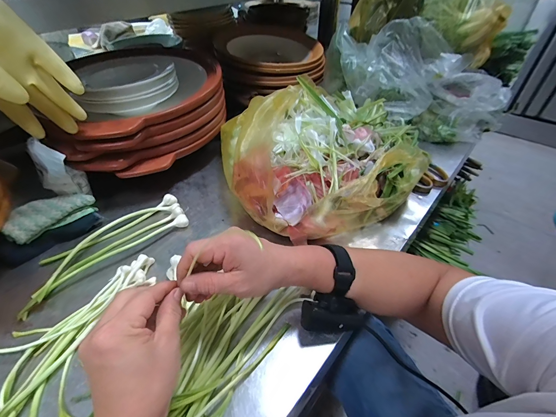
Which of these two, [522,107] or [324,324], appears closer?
[324,324]

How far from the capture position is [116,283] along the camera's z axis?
0.382 meters

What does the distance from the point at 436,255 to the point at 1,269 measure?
2.968 ft

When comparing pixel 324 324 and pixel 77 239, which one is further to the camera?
pixel 77 239

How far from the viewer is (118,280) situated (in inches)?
15.11

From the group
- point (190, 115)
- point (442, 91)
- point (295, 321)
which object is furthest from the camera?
point (442, 91)

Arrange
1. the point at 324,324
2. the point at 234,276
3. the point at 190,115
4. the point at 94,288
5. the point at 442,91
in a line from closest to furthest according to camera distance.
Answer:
the point at 234,276 → the point at 324,324 → the point at 94,288 → the point at 190,115 → the point at 442,91

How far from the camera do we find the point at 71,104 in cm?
40.9

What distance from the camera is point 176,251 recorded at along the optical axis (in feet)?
1.493

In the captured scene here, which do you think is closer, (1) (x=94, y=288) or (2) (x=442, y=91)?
(1) (x=94, y=288)

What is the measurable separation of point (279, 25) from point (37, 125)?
0.946 meters

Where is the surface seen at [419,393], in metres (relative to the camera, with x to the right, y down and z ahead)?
(0.210, 0.274, 0.409)

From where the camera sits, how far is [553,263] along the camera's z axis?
138.7cm

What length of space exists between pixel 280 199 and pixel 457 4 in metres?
0.613

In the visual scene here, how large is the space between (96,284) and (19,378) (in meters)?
0.124

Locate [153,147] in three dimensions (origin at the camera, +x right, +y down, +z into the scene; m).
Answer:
(-0.228, -0.113, 0.505)

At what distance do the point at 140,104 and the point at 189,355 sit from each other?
0.514m

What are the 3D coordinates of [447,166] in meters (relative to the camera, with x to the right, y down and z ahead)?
(0.378, -0.094, 0.615)

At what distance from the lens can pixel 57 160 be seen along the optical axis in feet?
1.444

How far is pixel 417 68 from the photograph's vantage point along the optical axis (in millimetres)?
623

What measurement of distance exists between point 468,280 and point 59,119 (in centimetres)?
59.1

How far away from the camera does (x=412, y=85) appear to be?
623 millimetres

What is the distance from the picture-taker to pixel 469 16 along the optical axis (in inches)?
24.22
